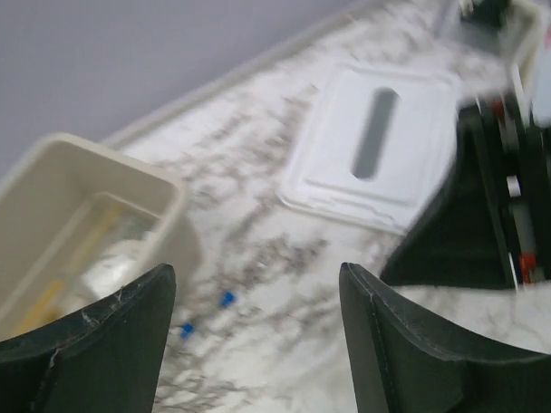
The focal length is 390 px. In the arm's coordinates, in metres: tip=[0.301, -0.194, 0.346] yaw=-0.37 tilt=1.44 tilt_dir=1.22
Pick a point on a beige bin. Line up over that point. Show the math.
Beige bin: at (78, 222)
Spot straight below the gripper: (310, 399)
Offset right in the image: about -0.294 m
Offset up in the image: about 0.214 m
Image right, in the arm's axes = (cos(yaw), sin(yaw)) = (cos(-0.37), sin(-0.37)) = (0.932, -0.362)
Image up, in the arm's axes = (-sin(yaw), cos(yaw)) = (0.362, 0.932)
Move = offset right * image right + offset up * image up = -0.294 * (0.932, -0.362) + 0.214 * (0.362, 0.932) = (-0.197, 0.306) m
New position = tip + move = (0.301, -0.194) + (-0.197, 0.306) = (0.104, 0.112) m
Distance to move = sqrt((-0.197)^2 + 0.306^2) = 0.364 m
Already lined up (within 0.02 m)? 0.364 >= 0.02, so no
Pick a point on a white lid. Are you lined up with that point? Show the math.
White lid: at (363, 172)
Spot straight below the gripper: (310, 399)
Offset right in the image: about 0.086 m
Offset up in the image: about 0.276 m
Image right, in the arm's axes = (cos(yaw), sin(yaw)) = (cos(-0.37), sin(-0.37)) = (0.932, -0.362)
Image up, in the arm's axes = (-sin(yaw), cos(yaw)) = (0.362, 0.932)
Move = offset right * image right + offset up * image up = 0.086 * (0.932, -0.362) + 0.276 * (0.362, 0.932) = (0.180, 0.226) m
New position = tip + move = (0.301, -0.194) + (0.180, 0.226) = (0.481, 0.032) m
Distance to move = sqrt(0.180^2 + 0.226^2) = 0.289 m
Lined up (within 0.02 m)? 0.289 >= 0.02, so no
